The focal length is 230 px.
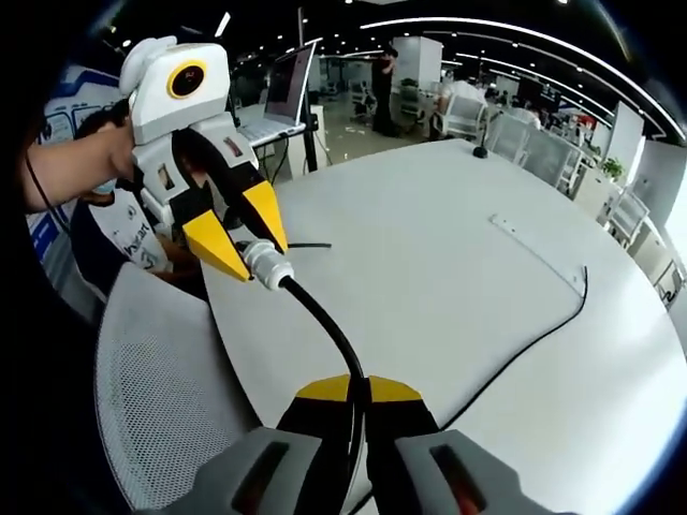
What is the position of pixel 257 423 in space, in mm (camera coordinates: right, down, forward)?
(-124, 205, 227)

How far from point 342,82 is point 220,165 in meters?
5.842

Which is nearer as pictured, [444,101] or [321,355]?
[321,355]

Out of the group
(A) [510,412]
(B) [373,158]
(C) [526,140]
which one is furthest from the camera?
(C) [526,140]

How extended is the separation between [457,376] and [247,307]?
31.6 cm

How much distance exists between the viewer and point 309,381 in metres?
0.250

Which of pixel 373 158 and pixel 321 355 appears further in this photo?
pixel 373 158

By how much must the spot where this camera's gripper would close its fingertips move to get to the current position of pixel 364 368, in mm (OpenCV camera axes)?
(11, 64, 135)

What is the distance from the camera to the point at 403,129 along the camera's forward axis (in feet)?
10.632

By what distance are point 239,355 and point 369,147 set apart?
10.401ft

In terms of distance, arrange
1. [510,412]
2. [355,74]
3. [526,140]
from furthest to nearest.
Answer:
[355,74] → [526,140] → [510,412]

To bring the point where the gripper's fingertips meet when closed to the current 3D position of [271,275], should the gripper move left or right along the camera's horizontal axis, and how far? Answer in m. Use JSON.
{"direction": "left", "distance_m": 0.046}

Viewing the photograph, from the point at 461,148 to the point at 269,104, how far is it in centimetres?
79.1

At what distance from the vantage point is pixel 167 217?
0.332ft

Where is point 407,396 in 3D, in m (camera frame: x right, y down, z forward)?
(0.023, 0.054, 0.081)

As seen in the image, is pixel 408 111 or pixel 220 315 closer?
pixel 220 315

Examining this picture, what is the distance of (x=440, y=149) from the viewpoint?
2.573 ft

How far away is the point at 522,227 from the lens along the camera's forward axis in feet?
1.465

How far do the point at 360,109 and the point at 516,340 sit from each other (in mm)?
4832

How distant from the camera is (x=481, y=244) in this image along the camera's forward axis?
407 mm

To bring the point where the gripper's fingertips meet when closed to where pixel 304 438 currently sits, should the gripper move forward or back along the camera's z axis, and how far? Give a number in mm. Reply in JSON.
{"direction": "back", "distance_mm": 73}

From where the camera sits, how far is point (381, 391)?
0.291ft

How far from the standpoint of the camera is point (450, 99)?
1.990 metres

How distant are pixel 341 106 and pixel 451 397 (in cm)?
569.4

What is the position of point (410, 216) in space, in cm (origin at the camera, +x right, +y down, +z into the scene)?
(12.5, -10.7, 46.5)

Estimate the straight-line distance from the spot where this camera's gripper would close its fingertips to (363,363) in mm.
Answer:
152

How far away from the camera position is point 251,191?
128mm
